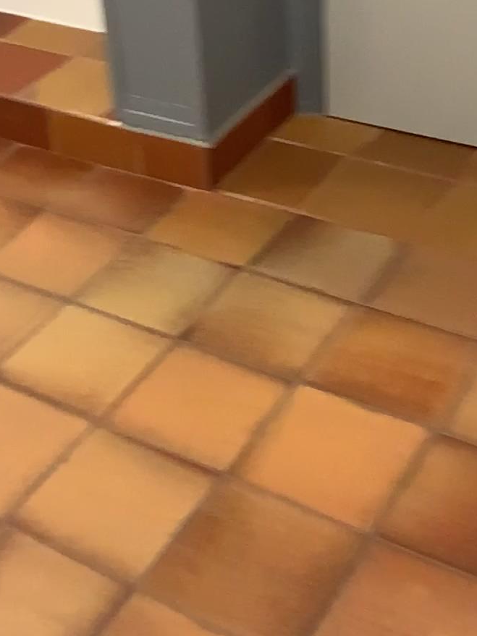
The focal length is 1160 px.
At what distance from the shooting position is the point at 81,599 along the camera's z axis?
5.49ft

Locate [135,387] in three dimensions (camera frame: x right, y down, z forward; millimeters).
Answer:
(-180, 121, 2031)

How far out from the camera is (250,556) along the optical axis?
173cm

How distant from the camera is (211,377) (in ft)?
6.72

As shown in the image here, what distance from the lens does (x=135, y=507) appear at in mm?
1811

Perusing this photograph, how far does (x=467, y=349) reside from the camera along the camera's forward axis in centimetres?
207

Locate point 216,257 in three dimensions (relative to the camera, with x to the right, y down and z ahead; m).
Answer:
(-0.04, -0.12, 2.33)

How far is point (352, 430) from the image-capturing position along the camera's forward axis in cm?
193

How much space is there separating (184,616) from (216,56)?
1.29 metres

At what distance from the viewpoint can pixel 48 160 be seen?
8.72 ft

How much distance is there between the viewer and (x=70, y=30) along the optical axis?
116 inches

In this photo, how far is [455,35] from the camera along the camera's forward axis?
8.06 feet

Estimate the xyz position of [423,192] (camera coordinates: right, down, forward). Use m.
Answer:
(0.39, -0.27, 2.48)
